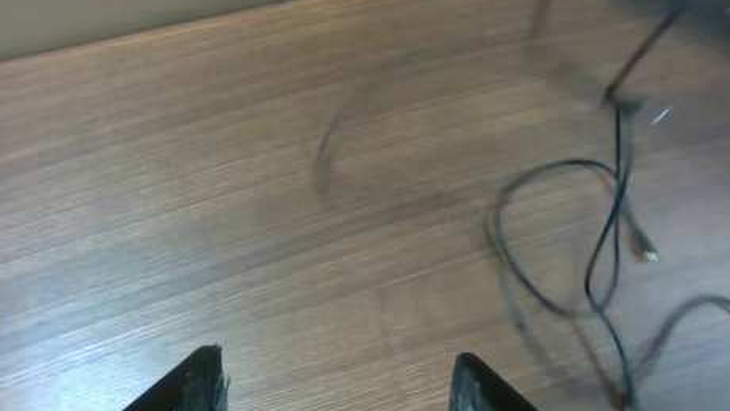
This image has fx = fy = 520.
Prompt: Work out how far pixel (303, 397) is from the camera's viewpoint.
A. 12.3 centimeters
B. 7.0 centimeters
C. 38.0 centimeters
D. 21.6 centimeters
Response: C

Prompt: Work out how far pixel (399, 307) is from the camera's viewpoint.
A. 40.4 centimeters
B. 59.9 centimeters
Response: A

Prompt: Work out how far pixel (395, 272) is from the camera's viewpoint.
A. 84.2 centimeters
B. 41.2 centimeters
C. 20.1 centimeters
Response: B

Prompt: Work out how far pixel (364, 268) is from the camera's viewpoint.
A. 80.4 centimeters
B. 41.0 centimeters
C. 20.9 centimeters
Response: B

